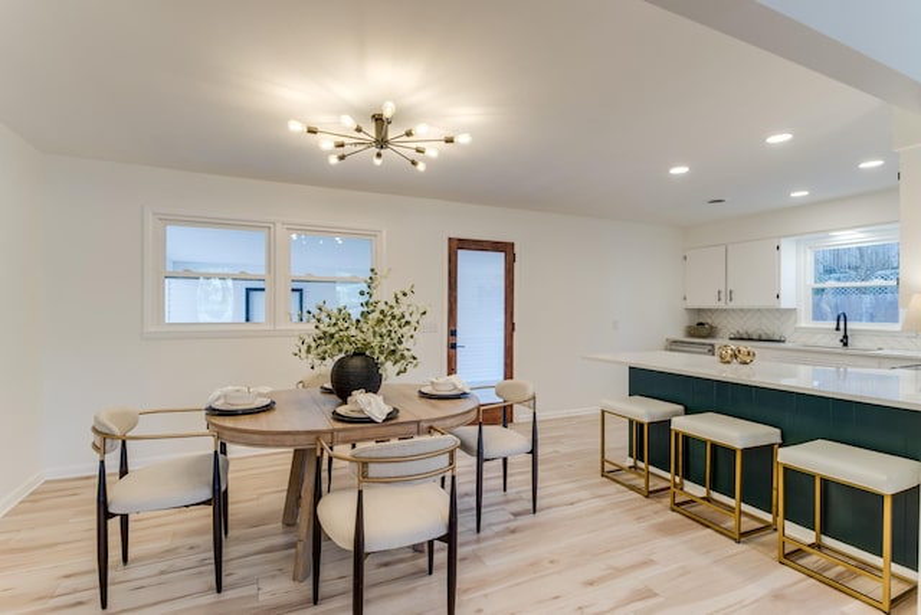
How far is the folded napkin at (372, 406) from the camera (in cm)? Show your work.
Opposite edges: (351, 392), (390, 412)
Physical span ≈ 21.4 cm
Apparent span = √((390 - 351)² + (412 - 392)²) = 44 px
Focal length ≈ 460 px
Depth = focal length × physical span / apparent span = 460 × 21.4 / 44 = 223.7 cm
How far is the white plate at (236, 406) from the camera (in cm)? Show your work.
Opposite edges: (208, 407), (272, 400)
Physical span ≈ 34.1 cm
Apparent span = √((272 - 208)² + (407 - 400)²) = 64 px
Depth = focal length × physical span / apparent span = 460 × 34.1 / 64 = 245.1 cm
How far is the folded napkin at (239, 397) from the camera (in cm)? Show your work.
Opposite edges: (206, 400), (269, 399)
Physical span ≈ 33.9 cm
Apparent span = √((269 - 206)² + (400 - 399)²) = 63 px
Depth = focal length × physical span / apparent span = 460 × 33.9 / 63 = 247.5 cm
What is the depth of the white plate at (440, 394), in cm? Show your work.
Opposite edges: (418, 390), (467, 395)
Physical span ≈ 30.8 cm
Apparent span = √((467 - 418)² + (395 - 390)²) = 49 px
Depth = focal length × physical span / apparent span = 460 × 30.8 / 49 = 289.1 cm
